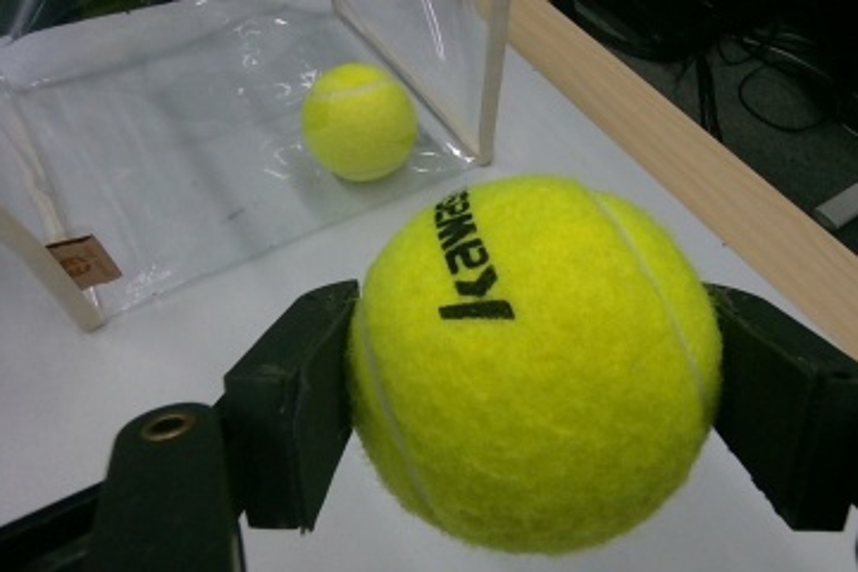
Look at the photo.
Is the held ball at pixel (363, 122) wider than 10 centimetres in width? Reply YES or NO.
NO
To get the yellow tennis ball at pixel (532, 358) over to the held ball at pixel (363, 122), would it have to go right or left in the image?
Left
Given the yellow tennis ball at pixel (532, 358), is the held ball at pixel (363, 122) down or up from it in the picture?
Up
